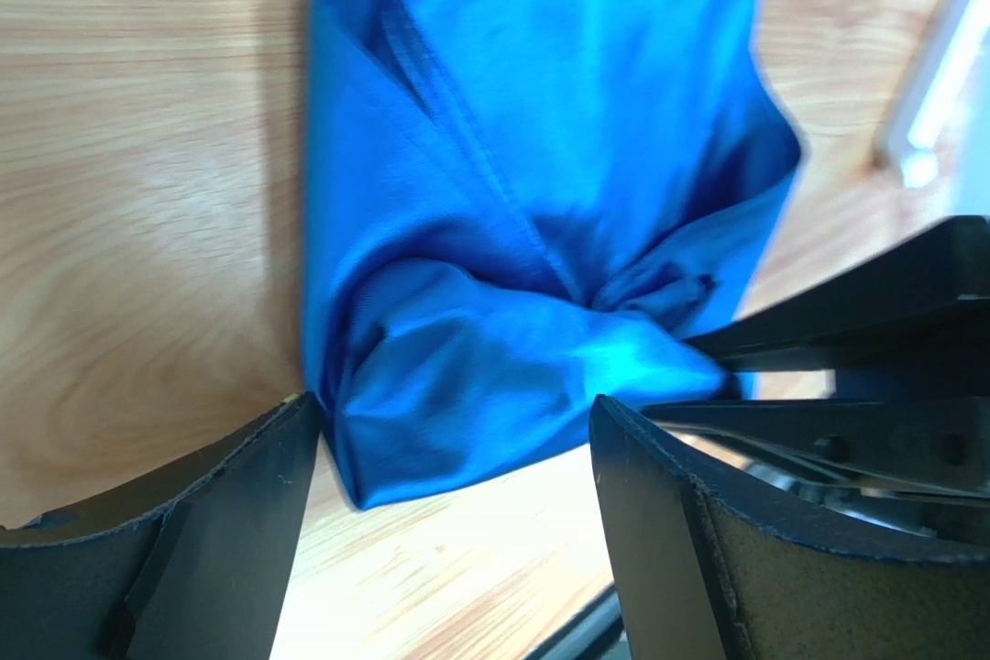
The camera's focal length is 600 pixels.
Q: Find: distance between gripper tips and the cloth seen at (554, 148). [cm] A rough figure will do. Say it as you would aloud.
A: Nine centimetres
